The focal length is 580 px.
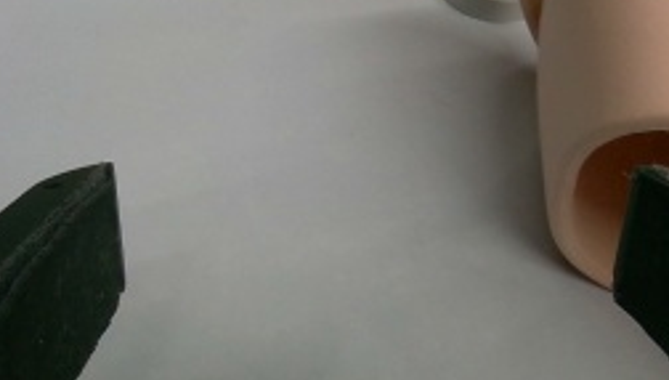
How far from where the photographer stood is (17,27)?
207 millimetres

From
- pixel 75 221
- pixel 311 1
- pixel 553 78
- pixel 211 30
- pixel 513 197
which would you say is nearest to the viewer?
pixel 75 221

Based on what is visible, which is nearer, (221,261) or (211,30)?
(221,261)

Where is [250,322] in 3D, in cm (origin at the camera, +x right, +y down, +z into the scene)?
(-2.2, 3.4, 15.2)

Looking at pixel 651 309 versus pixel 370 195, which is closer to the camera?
pixel 651 309

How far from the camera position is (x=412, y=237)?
181 millimetres

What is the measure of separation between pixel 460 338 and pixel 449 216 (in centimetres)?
4.3

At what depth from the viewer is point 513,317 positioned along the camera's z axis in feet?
0.555

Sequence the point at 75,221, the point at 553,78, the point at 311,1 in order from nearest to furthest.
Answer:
the point at 75,221 < the point at 553,78 < the point at 311,1

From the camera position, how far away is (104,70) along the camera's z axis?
0.662 ft

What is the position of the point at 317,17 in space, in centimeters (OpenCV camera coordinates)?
(-0.8, -7.6, 24.9)

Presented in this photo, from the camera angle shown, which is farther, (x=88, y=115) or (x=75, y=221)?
(x=88, y=115)

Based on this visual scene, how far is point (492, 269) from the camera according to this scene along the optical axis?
17.9 centimetres

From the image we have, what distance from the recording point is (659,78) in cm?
12.6

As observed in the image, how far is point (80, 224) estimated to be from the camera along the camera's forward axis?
0.081 metres

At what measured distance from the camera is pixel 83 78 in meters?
0.197

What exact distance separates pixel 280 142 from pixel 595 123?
0.330 feet

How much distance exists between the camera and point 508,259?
18.3 cm

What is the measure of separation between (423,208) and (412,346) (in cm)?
4.9

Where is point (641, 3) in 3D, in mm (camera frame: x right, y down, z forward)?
(74, -45, 138)

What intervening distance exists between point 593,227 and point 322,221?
0.271ft

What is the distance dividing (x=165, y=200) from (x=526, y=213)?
0.118 meters

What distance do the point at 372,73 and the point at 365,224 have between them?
0.077m
